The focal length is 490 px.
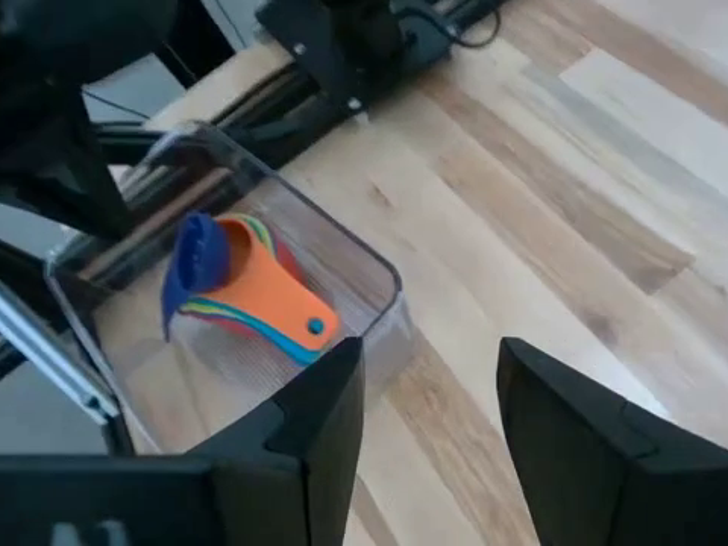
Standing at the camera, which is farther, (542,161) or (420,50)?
(420,50)

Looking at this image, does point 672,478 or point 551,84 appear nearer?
point 672,478

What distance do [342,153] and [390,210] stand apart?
82 mm

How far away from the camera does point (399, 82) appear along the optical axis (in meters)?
0.433

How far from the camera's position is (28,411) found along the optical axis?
17.43 inches

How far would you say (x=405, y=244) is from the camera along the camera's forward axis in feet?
1.271

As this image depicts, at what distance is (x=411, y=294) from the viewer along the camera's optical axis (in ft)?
1.207

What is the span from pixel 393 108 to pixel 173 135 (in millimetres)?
192

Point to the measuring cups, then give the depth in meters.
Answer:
(252,305), 0.322 meters

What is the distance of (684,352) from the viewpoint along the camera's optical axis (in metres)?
0.290

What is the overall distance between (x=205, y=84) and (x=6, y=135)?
15.38 inches

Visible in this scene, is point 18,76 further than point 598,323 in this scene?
No

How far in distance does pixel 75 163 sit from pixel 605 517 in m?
0.239

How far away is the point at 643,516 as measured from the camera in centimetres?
5.3

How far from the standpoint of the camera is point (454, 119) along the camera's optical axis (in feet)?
1.388

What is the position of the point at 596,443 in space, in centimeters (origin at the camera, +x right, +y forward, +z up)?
(3.1, 6.3, -2.2)

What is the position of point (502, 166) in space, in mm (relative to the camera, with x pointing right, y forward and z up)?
(111, 387, 85)

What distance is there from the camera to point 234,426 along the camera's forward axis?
2.66 inches
